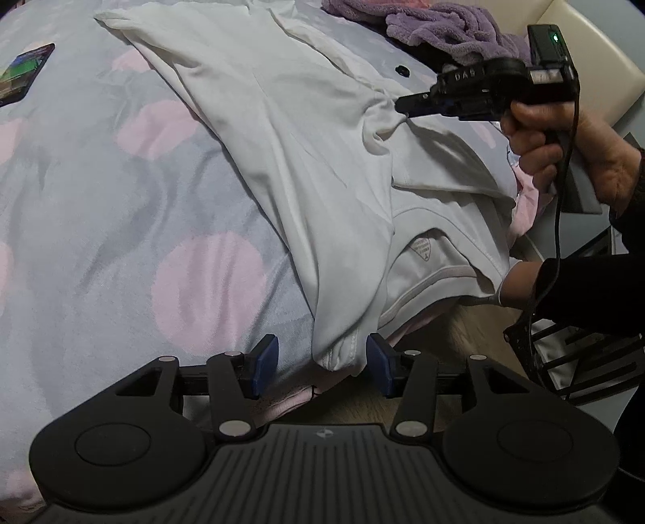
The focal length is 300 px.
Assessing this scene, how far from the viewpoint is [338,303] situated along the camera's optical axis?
0.568 ft

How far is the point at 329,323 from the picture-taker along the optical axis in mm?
167

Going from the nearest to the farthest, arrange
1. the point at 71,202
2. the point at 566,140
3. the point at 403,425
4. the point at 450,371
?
the point at 403,425
the point at 450,371
the point at 71,202
the point at 566,140

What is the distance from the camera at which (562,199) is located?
0.657 feet

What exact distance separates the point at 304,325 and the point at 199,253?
0.072 meters

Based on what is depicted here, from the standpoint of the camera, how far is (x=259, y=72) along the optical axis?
0.262 metres

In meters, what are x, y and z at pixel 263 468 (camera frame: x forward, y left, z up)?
(0.047, 0.011, -0.038)

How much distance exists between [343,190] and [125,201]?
0.150m

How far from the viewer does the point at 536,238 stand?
109.9 centimetres

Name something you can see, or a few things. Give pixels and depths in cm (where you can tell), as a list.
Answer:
- purple towel (443,28): 46.9 cm
- phone (24,74)
- black rack (584,362)
- white shirt (306,161): 21.1 cm

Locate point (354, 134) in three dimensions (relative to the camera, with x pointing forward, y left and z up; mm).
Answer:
(257, -28, 125)

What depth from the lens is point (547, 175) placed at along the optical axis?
0.662ft

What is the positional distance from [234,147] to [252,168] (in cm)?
2.7

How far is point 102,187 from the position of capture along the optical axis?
0.155m

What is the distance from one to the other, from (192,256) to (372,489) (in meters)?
0.151

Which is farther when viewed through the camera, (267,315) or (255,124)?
(255,124)

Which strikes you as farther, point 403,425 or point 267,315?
point 267,315

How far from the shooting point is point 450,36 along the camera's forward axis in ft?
1.577
